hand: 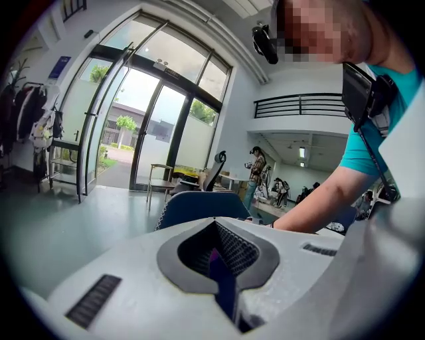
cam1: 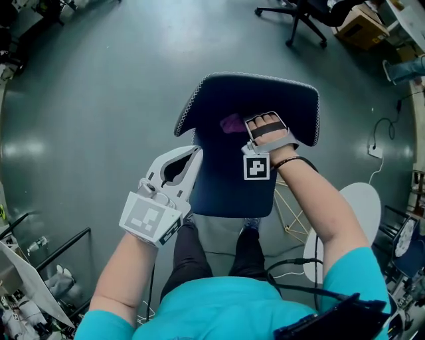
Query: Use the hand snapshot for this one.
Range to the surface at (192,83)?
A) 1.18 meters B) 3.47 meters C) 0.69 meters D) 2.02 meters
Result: D)
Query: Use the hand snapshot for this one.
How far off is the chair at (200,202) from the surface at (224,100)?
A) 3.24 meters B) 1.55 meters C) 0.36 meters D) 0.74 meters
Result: A)
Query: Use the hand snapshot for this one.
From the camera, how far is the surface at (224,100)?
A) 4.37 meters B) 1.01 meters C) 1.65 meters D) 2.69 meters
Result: D)
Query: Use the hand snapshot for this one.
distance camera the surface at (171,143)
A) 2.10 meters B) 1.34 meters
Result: A)
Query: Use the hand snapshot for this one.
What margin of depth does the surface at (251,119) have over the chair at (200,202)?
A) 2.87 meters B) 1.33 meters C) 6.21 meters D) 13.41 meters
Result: A)
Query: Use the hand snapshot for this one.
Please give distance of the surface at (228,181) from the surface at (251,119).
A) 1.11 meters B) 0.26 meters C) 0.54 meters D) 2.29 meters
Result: D)
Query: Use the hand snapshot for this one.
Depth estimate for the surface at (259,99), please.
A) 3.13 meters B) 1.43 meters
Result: A)
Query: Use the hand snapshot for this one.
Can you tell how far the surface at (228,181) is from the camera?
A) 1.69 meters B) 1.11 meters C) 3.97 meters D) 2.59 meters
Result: D)
